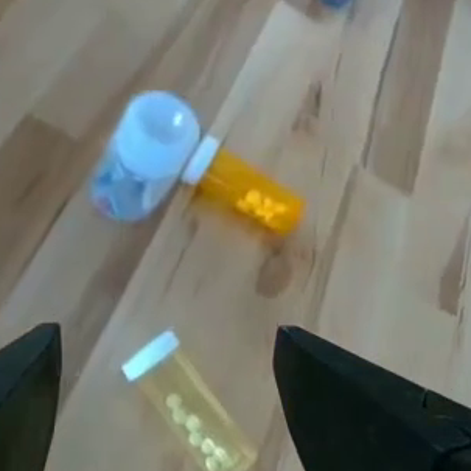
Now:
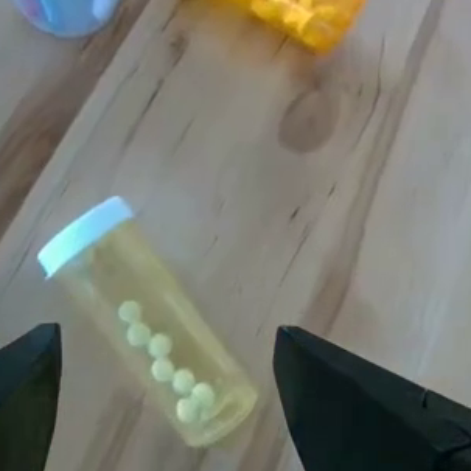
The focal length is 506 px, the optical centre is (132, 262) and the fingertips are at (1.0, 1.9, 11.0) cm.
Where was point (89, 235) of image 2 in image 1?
[156, 355]
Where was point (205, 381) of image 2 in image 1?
[221, 446]
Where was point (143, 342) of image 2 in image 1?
[183, 421]
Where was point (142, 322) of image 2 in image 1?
[180, 407]
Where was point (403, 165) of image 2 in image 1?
[332, 304]
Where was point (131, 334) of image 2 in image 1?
[175, 416]
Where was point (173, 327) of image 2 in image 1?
[201, 410]
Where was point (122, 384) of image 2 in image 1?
[171, 449]
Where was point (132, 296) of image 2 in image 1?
[175, 390]
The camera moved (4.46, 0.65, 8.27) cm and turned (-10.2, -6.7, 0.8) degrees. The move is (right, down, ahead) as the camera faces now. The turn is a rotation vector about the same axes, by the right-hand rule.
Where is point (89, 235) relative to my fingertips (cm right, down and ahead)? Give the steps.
Same point in image 1: (156, 355)
Lens distortion: small
Corrected for the turn = (156, 355) rotated by (10.2, 6.7, -0.8) degrees = (216, 264)
Disparity in x = 216 − 89 = 127 px
Pixels from centre = 216 − 132 = 84 px
Depth = (focal length × move right − pixels from centre × move ahead) ÷ disparity = (506 × 4.46 − 84 × 8.27) ÷ 127 = (2256.76 − 694.68) ÷ 127 = 1562.08 ÷ 127 = 12.3 cm
Right of the camera = (x − centre x) × depth ÷ focal length = (89 − 132) × 12.3 ÷ 506 = -1.0 cm
Down from the camera = (y − centre y) × depth ÷ focal length = (235 − 262) × 12.3 ÷ 506 = -0.7 cm
From the fingertips = (right, down, depth) − fingertips = (-1.0, -0.7, 12.3) − (1.0, 1.9, 11.0) = (-2.0, -2.6, 1.3) cm
Between the fingers? no
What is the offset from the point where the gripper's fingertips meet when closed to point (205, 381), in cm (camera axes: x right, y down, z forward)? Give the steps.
Same point in image 1: (221, 446)
Lens distortion: small
Corrected for the turn = (221, 446) rotated by (10.2, 6.7, -0.8) degrees = (280, 351)
Disparity in x = 280 − 205 = 75 px
Pixels from centre = 280 − 132 = 148 px
Depth = (focal length × move right − pixels from centre × move ahead) ÷ disparity = (506 × 4.46 − 148 × 8.27) ÷ 75 = (2256.76 − 1223.96) ÷ 75 = 1032.8 ÷ 75 = 13.8 cm
Right of the camera = (x − centre x) × depth ÷ focal length = (205 − 132) × 13.8 ÷ 506 = 2.0 cm
Down from the camera = (y − centre y) × depth ÷ focal length = (381 − 262) × 13.8 ÷ 506 = 3.2 cm
From the fingertips = (right, down, depth) − fingertips = (2.0, 3.2, 13.8) − (1.0, 1.9, 11.0) = (1.0, 1.3, 2.8) cm
Between the fingers? no
